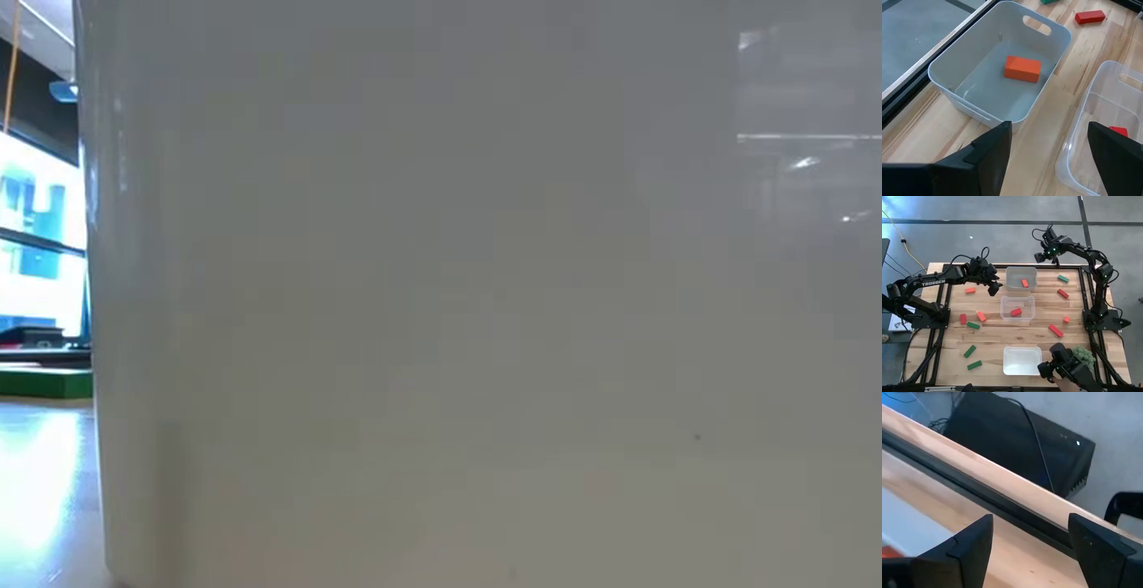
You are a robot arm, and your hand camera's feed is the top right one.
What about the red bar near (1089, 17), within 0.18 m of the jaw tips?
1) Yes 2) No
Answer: 2
